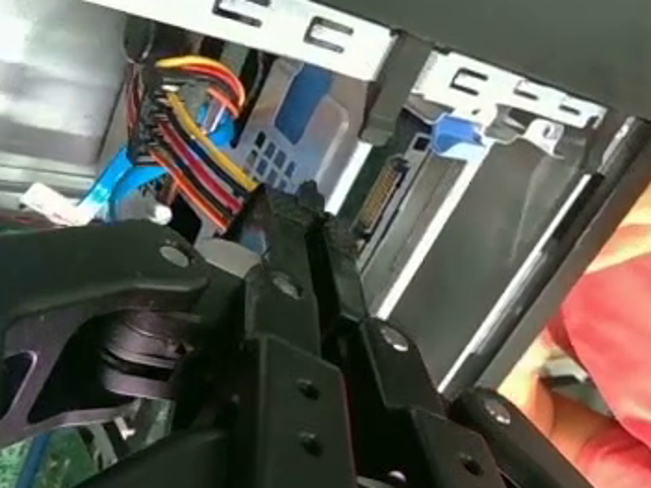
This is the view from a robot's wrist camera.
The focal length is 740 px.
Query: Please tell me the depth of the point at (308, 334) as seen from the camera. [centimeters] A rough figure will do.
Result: 11 cm or so.
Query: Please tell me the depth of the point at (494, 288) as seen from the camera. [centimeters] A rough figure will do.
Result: 27 cm or so.
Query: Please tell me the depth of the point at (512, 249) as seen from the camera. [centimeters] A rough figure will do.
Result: 27 cm or so.
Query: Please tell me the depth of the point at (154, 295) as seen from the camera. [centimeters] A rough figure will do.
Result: 10 cm or so.
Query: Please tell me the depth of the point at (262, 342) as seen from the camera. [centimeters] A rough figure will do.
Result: 10 cm or so.
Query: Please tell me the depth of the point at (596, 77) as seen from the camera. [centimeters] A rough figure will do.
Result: 21 cm or so.
